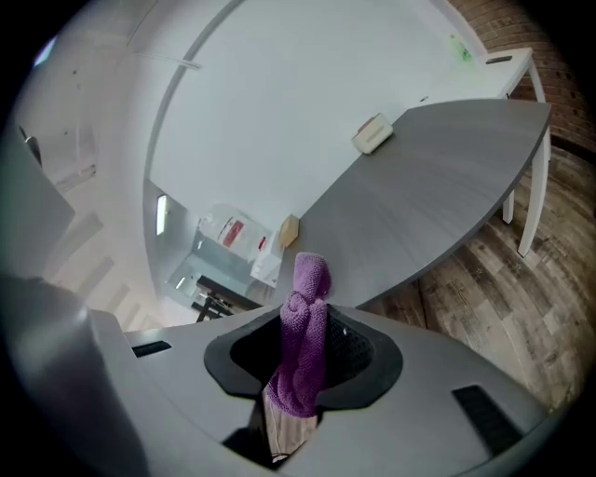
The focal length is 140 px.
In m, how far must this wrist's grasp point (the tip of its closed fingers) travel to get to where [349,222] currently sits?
0.415

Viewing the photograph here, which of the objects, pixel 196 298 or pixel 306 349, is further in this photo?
pixel 196 298

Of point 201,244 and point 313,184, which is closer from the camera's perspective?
point 313,184

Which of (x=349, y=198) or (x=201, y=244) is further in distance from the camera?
(x=201, y=244)

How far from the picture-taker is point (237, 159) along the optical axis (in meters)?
0.791

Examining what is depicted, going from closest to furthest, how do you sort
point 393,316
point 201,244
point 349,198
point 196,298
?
1. point 349,198
2. point 393,316
3. point 196,298
4. point 201,244

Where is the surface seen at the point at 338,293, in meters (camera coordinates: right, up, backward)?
(0.087, -0.145, -0.332)

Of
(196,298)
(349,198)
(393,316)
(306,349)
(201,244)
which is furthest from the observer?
(201,244)

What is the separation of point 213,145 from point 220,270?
4.148 meters

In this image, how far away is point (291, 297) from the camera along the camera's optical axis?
3.76 inches

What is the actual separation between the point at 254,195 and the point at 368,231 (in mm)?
811

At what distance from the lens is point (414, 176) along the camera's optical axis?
0.316 metres

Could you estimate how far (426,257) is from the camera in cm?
20.2

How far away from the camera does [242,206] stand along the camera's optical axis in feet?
3.206

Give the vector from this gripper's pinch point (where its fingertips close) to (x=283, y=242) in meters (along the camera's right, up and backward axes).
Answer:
(-0.117, 0.014, -0.746)

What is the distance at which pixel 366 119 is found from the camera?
2.033 ft

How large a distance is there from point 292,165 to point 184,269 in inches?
179.50

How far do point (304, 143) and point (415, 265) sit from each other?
32.01 inches

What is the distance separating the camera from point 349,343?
6.5 cm

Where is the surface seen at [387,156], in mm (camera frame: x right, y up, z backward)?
(350, 331, -487)

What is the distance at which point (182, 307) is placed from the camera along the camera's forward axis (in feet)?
9.092

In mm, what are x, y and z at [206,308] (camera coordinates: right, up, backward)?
(-1298, -966, -1522)

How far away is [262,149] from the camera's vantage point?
0.755 meters

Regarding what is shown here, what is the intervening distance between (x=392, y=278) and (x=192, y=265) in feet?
16.299

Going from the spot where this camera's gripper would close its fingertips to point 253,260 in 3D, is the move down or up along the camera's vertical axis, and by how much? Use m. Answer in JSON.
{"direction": "down", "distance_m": 0.117}

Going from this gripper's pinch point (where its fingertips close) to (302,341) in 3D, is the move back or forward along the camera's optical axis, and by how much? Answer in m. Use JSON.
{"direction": "back", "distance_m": 0.025}

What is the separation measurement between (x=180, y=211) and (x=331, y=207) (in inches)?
157.33
